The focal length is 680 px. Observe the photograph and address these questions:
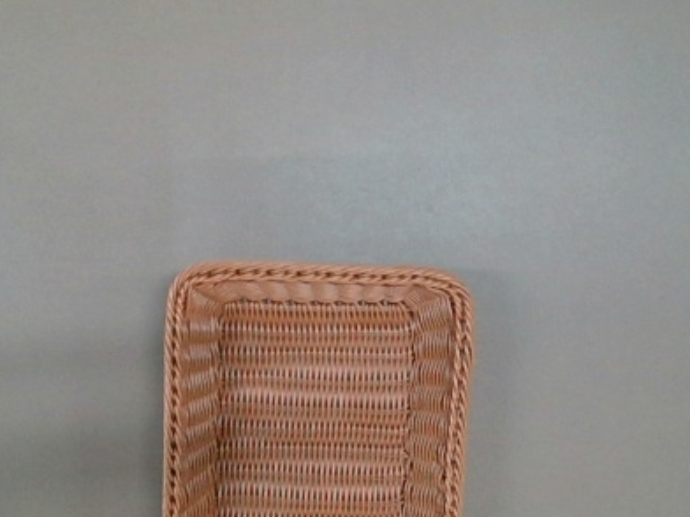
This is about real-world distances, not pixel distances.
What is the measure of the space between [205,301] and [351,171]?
0.551ft

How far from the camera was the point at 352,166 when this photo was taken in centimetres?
59.8

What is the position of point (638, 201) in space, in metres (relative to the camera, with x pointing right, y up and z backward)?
(0.256, 0.049, -0.610)

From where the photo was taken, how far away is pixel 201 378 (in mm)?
564

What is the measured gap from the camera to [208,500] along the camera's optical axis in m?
0.574

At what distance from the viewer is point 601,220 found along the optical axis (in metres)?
0.609

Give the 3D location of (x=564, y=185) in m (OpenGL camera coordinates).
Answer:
(0.190, 0.063, -0.607)

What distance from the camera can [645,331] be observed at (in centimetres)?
61.2

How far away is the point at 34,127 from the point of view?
585 millimetres

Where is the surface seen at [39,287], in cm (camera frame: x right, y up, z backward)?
(-26.8, -2.5, -58.6)

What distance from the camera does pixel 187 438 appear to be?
545mm

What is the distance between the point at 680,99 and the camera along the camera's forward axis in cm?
61.1

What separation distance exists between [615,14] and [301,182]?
0.995 feet

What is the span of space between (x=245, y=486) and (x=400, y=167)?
12.26 inches

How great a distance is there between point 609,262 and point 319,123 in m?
0.282

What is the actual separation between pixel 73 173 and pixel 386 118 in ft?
0.898

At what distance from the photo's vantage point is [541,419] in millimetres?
607

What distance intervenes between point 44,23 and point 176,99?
128 millimetres
